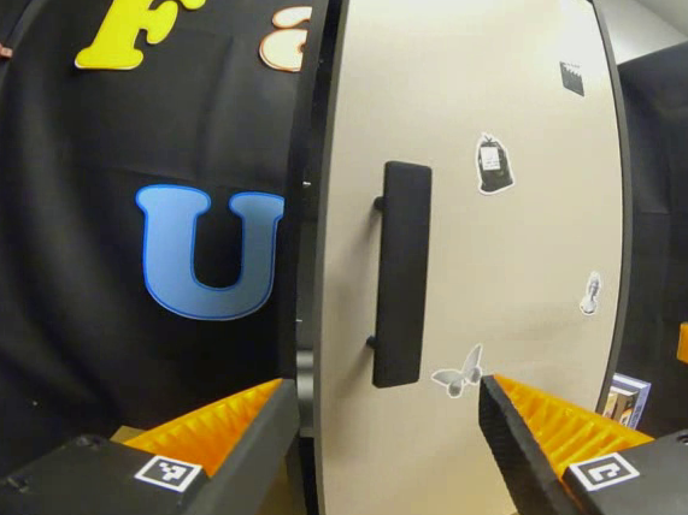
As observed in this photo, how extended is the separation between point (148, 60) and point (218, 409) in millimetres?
923

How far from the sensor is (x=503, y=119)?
298mm

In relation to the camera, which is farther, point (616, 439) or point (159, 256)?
point (159, 256)

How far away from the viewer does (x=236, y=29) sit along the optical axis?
2.546 ft

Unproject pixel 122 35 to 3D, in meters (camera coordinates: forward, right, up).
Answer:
(0.689, -0.580, 0.587)

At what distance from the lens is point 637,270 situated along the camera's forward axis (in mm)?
1054

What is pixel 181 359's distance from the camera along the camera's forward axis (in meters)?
0.734

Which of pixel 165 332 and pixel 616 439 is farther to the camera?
pixel 165 332

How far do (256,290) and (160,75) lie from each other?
59.6 centimetres

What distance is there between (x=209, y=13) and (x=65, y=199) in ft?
2.044

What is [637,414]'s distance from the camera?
1.757ft

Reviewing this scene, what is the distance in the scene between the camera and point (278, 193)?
2.598ft

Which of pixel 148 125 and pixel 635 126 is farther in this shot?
pixel 635 126

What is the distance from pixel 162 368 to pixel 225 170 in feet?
1.636

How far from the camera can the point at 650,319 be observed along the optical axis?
1011 mm

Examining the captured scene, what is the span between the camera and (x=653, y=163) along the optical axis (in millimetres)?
987

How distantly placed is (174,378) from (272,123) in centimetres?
66.6

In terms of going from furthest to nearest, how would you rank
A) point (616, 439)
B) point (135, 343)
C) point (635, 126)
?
point (635, 126), point (135, 343), point (616, 439)

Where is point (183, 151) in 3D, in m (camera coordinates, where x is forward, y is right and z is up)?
(0.742, -0.347, 0.244)

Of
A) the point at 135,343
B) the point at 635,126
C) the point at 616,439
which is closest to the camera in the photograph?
the point at 616,439

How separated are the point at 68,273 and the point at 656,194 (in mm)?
1718

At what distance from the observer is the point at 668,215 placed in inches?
37.63

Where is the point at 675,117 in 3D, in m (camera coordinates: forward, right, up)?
(0.865, 1.126, 0.499)
